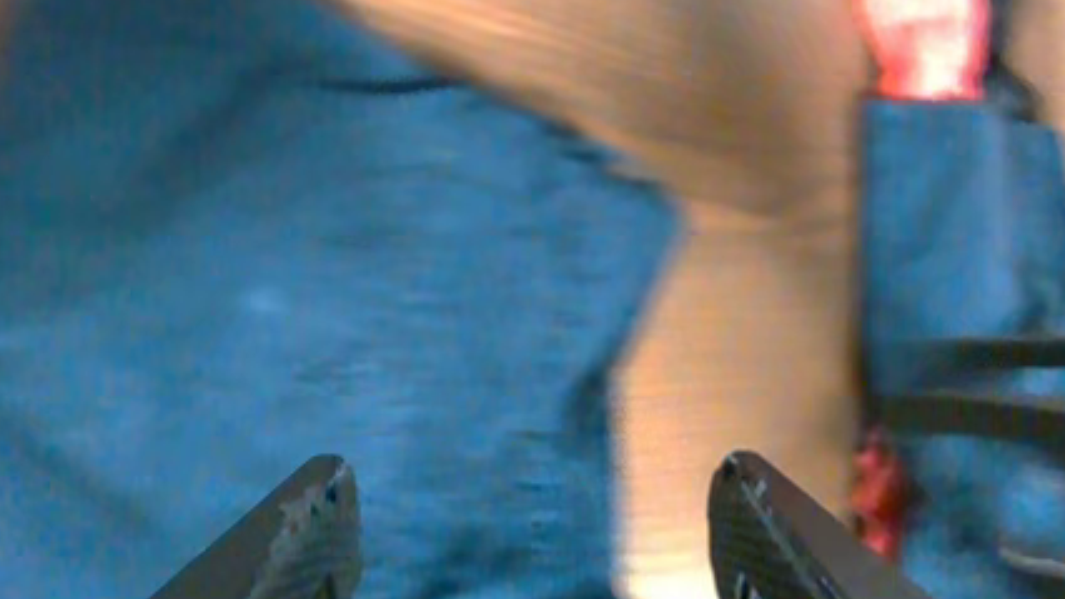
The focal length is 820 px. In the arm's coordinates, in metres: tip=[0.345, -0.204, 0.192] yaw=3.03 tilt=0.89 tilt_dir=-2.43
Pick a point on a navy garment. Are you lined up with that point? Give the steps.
Navy garment: at (294, 259)
Going straight down, the gripper lands at: (104, 387)
Offset right in the image ≈ 0.058 m
Offset up in the image ≈ 0.044 m
Image right, in the arm's axes = (cos(yaw), sin(yaw)) = (cos(3.03), sin(3.03)) = (-0.994, 0.111)
Image up, in the arm's axes = (-sin(yaw), cos(yaw)) = (-0.111, -0.994)
Move = offset right × image right + offset up × image up = 0.058 × (-0.994, 0.111) + 0.044 × (-0.111, -0.994) = (-0.063, -0.037) m
New position = tip + move = (0.345, -0.204) + (-0.063, -0.037) = (0.282, -0.241) m
Distance to move = √((-0.063)² + (-0.037)²) = 0.073 m
Lined up (within 0.02 m)? 0.073 ≥ 0.02, so no
